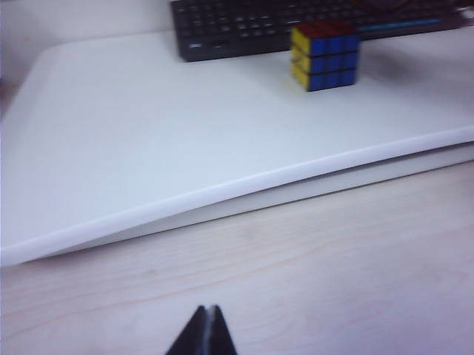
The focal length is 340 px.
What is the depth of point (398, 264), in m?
0.247
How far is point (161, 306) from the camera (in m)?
0.231
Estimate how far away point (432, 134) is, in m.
0.289
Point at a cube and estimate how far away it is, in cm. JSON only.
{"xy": [324, 46], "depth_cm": 33.2}
